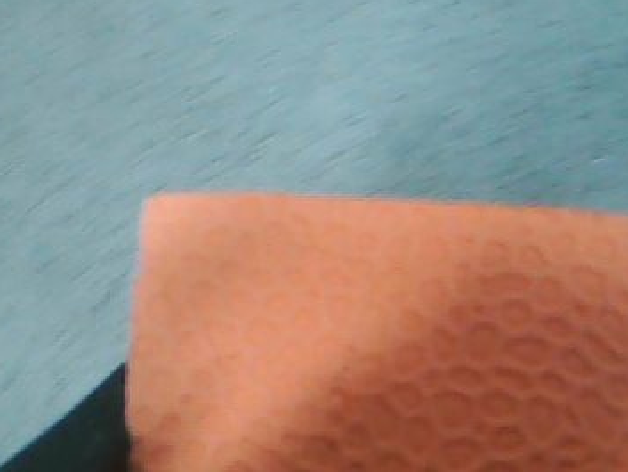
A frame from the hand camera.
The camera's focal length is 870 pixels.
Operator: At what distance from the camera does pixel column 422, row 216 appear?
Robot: Looks like 9.7cm.
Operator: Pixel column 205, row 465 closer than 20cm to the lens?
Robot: yes
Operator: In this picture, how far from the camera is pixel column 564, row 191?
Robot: It's 25.7cm away.
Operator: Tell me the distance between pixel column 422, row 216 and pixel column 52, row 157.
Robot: About 23.6cm, straight-line.
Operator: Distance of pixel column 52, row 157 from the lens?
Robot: It's roughly 30.9cm from the lens.
